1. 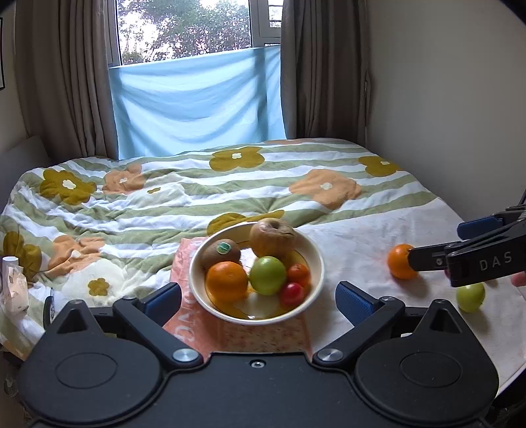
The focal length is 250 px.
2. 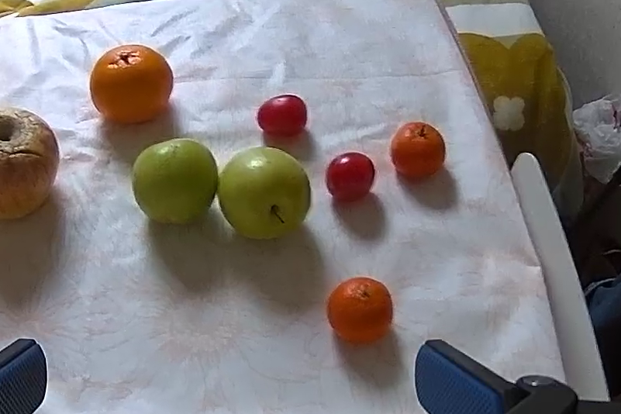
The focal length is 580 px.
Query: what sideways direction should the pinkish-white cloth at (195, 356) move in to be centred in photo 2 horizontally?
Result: Right.
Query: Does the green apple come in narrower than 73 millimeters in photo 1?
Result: Yes.
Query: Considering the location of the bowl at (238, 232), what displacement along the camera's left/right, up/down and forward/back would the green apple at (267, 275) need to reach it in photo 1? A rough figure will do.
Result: Left 46 millimeters / up 55 millimeters / forward 109 millimeters.
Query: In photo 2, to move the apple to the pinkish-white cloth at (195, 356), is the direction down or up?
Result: Down.
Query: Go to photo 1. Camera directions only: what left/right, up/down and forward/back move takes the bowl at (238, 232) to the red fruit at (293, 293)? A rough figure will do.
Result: Right 80 millimeters / down 78 millimeters / back 115 millimeters.
